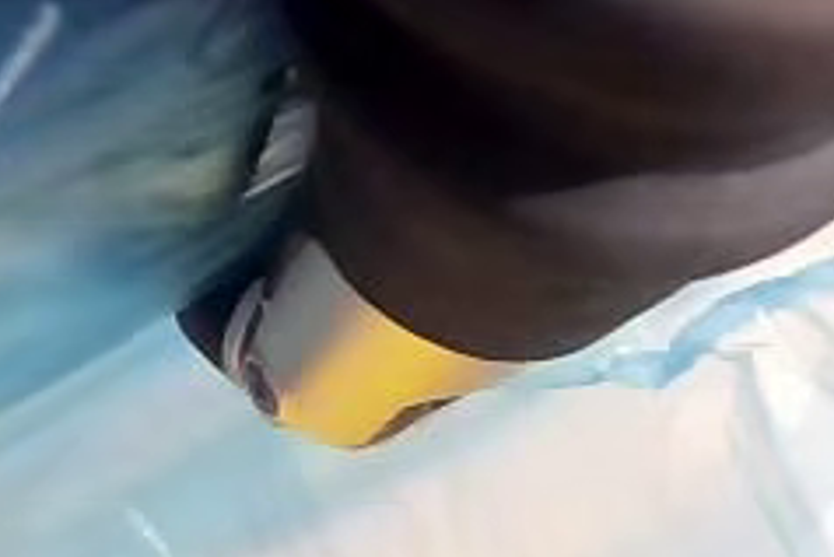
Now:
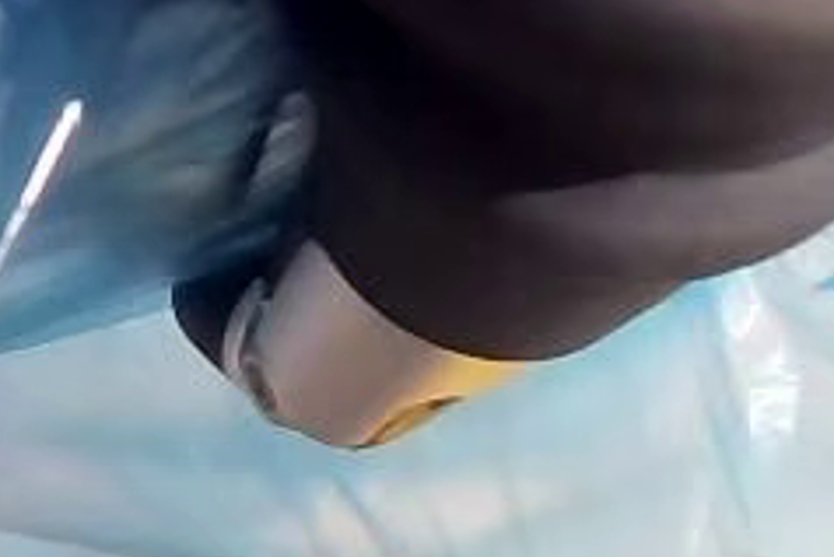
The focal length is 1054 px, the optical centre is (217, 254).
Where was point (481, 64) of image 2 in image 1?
on the gripper
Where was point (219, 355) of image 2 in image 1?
on the gripper
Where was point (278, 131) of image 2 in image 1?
on the gripper
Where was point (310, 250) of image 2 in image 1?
on the gripper
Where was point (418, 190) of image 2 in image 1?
on the gripper
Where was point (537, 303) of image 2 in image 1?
on the gripper
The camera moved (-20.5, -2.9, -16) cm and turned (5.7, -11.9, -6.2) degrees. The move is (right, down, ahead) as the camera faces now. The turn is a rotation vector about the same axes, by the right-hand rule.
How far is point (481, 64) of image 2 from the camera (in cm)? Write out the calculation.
In image 1: it moves with the camera, so can't triangulate
Depth ≈ 6.7 cm
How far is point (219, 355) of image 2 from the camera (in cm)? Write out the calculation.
In image 1: it moves with the camera, so can't triangulate
Depth ≈ 11.1 cm
